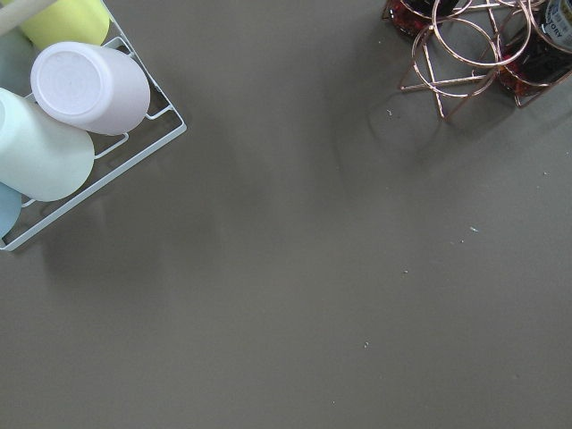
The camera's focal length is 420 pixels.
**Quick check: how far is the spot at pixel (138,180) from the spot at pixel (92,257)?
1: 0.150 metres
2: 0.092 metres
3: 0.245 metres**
2

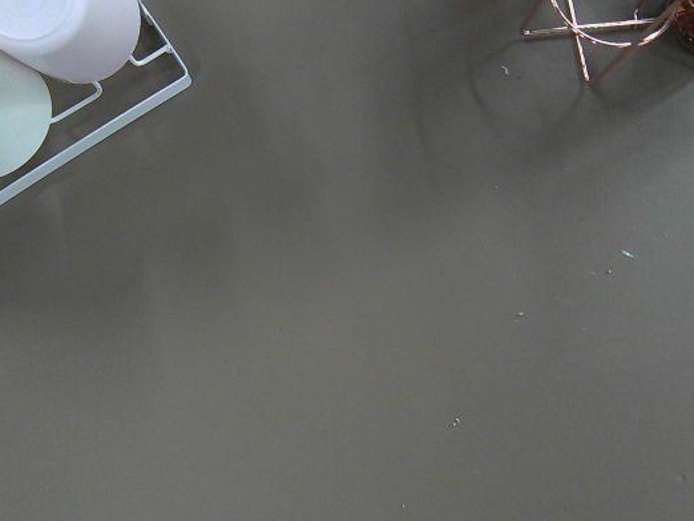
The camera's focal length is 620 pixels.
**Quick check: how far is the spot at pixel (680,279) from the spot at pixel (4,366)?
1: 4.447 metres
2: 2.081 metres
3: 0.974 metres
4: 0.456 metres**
4

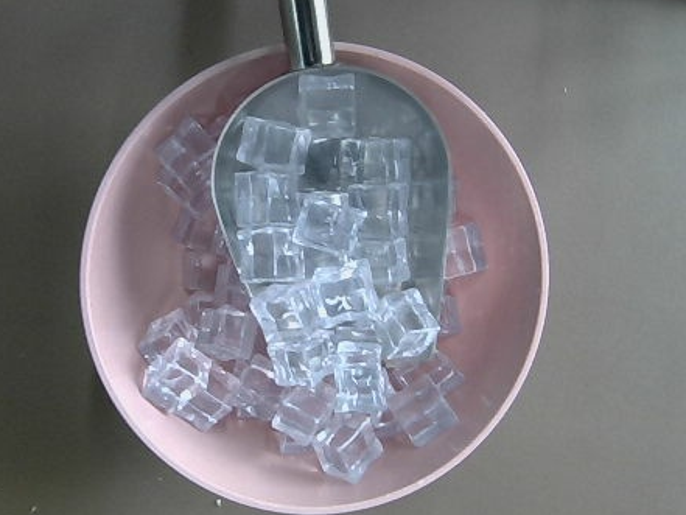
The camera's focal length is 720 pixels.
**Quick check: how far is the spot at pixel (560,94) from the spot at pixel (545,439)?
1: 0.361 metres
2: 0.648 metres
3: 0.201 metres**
3

